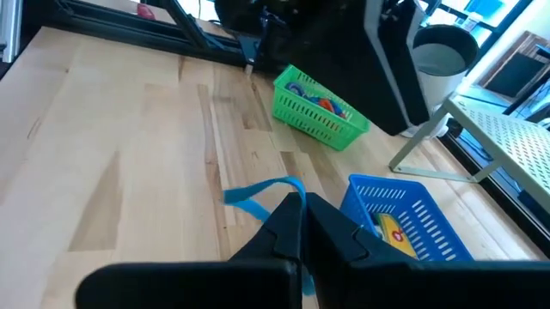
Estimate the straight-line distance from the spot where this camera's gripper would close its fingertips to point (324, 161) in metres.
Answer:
0.30

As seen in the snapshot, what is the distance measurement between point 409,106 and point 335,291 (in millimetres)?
157

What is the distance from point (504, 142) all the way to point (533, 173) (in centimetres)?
4.9

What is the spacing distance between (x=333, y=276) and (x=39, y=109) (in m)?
0.36

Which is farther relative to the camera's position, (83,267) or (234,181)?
(234,181)

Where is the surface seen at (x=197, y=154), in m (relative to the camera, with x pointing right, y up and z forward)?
(-0.098, 0.000, 0.327)

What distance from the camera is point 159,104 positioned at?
1.205 feet

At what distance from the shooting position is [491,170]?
510 mm

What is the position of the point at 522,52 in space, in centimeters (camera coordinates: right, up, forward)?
(299.8, 125.2, 341.4)

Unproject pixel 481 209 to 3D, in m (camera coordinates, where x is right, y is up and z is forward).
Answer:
(0.337, -0.094, 0.463)

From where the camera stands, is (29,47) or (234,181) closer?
(234,181)

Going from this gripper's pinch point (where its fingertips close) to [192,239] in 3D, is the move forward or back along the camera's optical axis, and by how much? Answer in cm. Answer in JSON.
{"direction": "forward", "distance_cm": 14.1}

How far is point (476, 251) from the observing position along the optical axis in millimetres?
380

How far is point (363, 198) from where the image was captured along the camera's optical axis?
33.3 cm

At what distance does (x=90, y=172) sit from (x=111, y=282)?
27.7cm

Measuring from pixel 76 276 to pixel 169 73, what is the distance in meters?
0.31

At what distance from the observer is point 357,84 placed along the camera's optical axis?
0.489ft

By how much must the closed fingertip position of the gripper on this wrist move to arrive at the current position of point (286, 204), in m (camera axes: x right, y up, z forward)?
(-0.009, 0.002, -0.018)

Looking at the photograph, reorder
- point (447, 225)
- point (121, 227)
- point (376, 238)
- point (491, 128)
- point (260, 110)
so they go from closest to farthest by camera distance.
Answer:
point (376, 238)
point (121, 227)
point (447, 225)
point (491, 128)
point (260, 110)

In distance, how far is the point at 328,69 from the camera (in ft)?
0.50

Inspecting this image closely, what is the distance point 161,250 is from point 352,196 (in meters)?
0.19

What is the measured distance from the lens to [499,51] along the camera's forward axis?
12.036ft

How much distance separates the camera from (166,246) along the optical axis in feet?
0.78

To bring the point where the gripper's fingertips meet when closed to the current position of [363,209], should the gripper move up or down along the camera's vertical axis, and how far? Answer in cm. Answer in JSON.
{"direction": "down", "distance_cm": 3.6}

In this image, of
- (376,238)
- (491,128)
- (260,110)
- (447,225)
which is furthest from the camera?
(260,110)

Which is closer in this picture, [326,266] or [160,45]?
[326,266]

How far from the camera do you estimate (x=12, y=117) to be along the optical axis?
275 mm
